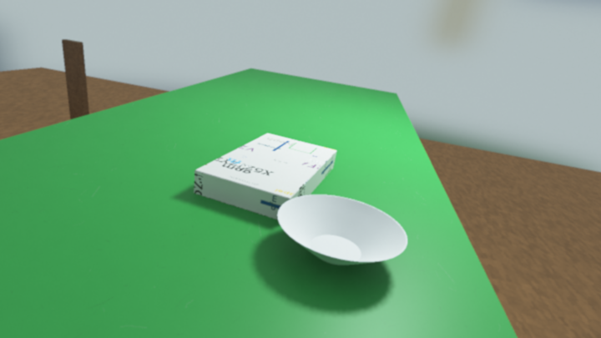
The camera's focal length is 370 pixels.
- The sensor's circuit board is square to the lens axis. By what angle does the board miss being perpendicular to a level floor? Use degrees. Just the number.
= 20
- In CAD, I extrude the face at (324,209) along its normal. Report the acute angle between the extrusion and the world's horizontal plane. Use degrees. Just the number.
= 50
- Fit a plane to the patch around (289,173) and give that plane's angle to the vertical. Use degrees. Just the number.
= 90
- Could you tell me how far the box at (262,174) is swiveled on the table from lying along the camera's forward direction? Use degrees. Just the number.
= 16
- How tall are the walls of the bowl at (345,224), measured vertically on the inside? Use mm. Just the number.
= 26
